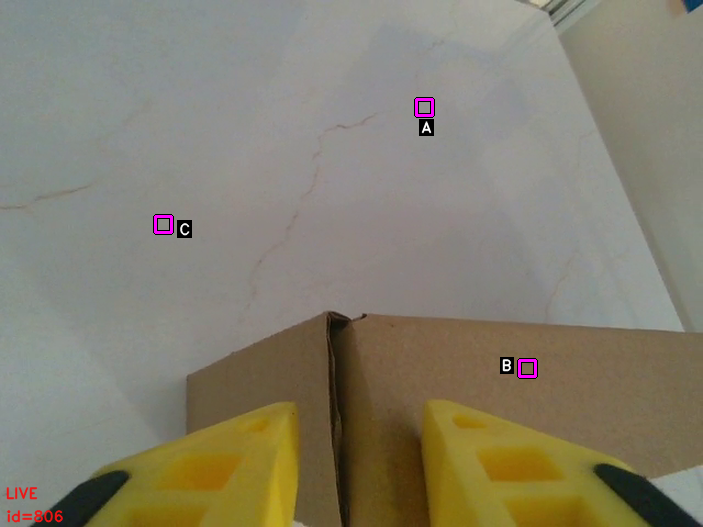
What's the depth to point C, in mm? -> Estimated at 249 mm.
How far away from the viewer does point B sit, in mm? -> It's about 130 mm away.
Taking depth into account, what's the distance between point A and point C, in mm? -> They're about 275 mm apart.
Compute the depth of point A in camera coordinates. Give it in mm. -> Maybe 414 mm.
